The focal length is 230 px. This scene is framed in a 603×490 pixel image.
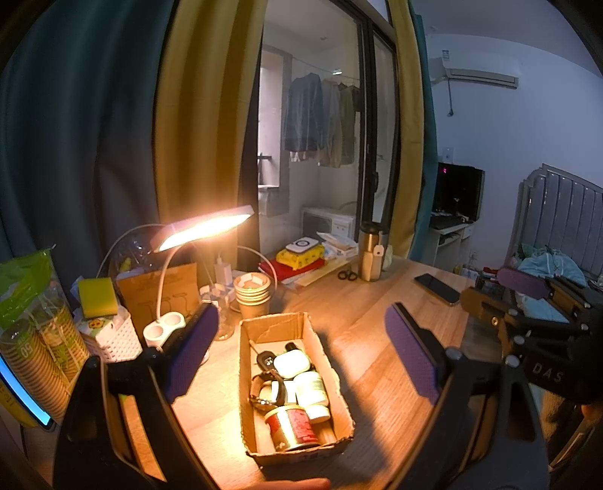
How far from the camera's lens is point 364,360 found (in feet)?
1.263

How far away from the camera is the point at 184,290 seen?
1.344 ft

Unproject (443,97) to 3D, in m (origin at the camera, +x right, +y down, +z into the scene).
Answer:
(1.453, -1.482, 1.667)

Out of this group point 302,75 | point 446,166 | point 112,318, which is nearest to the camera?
point 112,318

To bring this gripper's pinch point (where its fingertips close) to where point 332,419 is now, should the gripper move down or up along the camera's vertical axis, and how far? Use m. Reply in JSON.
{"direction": "down", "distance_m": 0.213}

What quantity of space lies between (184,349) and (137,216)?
45.1 centimetres

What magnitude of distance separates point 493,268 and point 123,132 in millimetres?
2731

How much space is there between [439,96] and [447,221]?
56.22 inches

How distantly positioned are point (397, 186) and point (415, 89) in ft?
2.098

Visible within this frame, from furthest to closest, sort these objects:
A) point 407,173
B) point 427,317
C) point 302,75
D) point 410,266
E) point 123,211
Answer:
point 302,75
point 407,173
point 410,266
point 427,317
point 123,211

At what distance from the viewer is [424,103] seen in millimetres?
1063

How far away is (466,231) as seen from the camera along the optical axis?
5.189 ft

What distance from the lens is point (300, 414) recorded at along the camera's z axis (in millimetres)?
234

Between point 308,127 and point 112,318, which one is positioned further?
point 308,127

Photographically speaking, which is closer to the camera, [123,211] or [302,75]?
[123,211]

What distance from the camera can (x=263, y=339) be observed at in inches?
16.78

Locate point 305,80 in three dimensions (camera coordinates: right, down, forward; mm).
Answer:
(37, -1243, 1446)

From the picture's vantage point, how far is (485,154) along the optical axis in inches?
60.68

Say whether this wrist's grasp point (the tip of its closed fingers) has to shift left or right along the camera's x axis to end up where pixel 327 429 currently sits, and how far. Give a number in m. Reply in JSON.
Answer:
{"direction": "right", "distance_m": 0.039}

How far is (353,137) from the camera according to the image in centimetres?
171.2

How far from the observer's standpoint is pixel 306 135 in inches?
65.04

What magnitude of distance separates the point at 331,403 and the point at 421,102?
1.480m

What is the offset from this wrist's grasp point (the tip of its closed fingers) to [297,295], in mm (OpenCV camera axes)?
(-8, 105, 478)

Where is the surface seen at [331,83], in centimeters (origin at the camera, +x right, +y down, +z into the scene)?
(23.5, -121.4, 144.5)

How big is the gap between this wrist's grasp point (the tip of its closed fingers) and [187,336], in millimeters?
68

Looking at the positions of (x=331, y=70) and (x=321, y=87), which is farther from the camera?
(x=321, y=87)

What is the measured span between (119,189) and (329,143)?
1.636m
